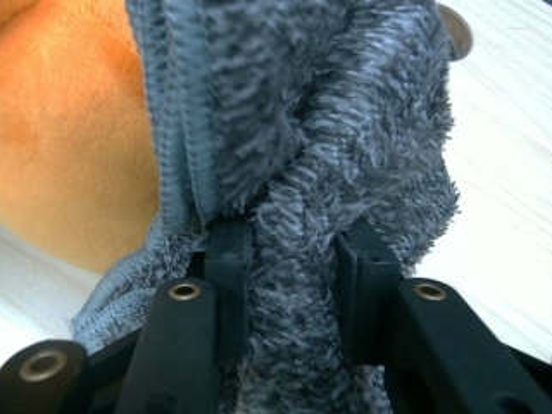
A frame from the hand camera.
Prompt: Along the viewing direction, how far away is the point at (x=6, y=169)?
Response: 10.7 cm

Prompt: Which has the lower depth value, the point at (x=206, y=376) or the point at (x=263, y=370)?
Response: the point at (x=206, y=376)

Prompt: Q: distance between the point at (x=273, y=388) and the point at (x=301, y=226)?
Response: 3.6 cm

